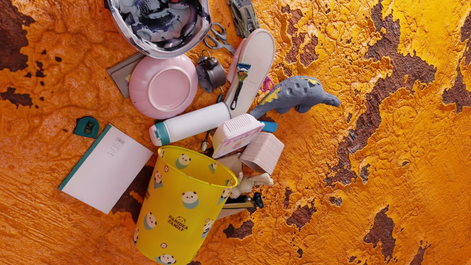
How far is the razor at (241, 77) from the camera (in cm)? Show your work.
Edges: (244, 63), (230, 108)
Actual size across the line of sight ≈ 13.5 cm
Apparent size = √((244 - 230)² + (108 - 63)²) = 47 px
Focal length ≈ 340 px
Depth = focal length × actual size / apparent size = 340 × 13.5 / 47 = 97.7 cm
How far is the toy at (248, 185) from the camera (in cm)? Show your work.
Edges: (229, 195), (273, 179)
Actual size across the line of sight ≈ 14.5 cm
Apparent size = √((273 - 229)² + (195 - 179)²) = 47 px
Depth = focal length × actual size / apparent size = 340 × 14.5 / 47 = 104.9 cm
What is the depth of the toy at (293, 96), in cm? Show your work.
Edges: (248, 113), (340, 101)
Actual size across the line of sight ≈ 29.8 cm
Apparent size = √((340 - 248)² + (113 - 101)²) = 93 px
Depth = focal length × actual size / apparent size = 340 × 29.8 / 93 = 108.9 cm
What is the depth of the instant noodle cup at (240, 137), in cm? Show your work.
Edges: (212, 147), (264, 123)
Actual size across the line of sight ≈ 16.4 cm
Apparent size = √((264 - 212)² + (147 - 123)²) = 57 px
Depth = focal length × actual size / apparent size = 340 × 16.4 / 57 = 97.8 cm
